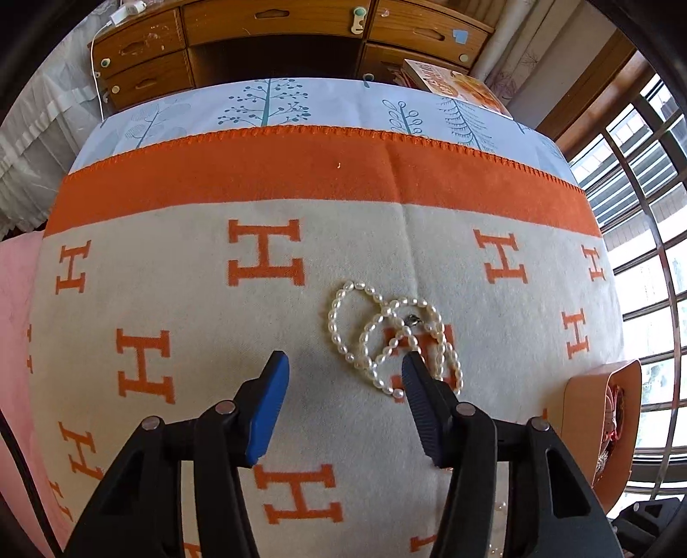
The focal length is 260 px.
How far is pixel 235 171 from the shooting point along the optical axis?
165 millimetres

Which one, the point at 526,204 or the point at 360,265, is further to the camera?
the point at 526,204

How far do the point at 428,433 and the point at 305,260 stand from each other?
113 millimetres

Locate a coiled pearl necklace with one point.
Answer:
(386,338)

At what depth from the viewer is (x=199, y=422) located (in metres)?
0.065

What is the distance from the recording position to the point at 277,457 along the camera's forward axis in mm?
122

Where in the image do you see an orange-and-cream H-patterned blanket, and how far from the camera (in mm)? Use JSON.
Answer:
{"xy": [214, 343], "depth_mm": 134}

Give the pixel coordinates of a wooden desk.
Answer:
(279,38)

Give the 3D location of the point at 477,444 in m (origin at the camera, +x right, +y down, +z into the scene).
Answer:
(0.037, 0.042, 0.057)

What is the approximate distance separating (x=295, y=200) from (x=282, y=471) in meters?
0.166

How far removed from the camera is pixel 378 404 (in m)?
0.138

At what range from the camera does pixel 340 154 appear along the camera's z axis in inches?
7.08

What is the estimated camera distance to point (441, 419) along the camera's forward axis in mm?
72

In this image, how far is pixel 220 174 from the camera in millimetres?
162

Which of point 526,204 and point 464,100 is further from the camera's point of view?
point 464,100

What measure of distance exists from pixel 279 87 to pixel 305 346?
0.245 m

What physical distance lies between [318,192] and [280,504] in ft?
0.651

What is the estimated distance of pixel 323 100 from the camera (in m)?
0.201

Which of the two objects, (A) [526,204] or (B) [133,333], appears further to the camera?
(A) [526,204]

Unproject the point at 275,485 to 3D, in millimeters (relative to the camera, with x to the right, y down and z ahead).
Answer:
(-37, 110, 117)
